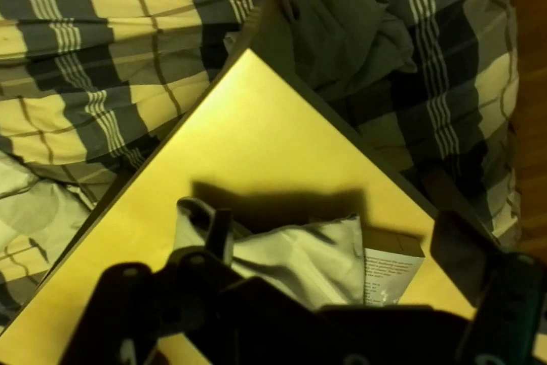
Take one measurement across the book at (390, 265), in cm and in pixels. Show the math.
Physical size ≈ 4.8 cm
Edge pixels: (364, 266), (420, 265)
Size in pixels = √((420 - 364)² + (266 - 265)²) = 56 px
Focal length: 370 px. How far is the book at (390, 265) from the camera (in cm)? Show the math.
Distance = focal length × physical size / size in pixels = 370 × 4.8 / 56 = 31.7 cm
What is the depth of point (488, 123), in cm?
74.3
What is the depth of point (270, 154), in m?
0.31
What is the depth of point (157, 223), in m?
0.36
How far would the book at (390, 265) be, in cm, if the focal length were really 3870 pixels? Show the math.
Distance = focal length × physical size / size in pixels = 3870 × 4.8 / 56 = 331.7 cm
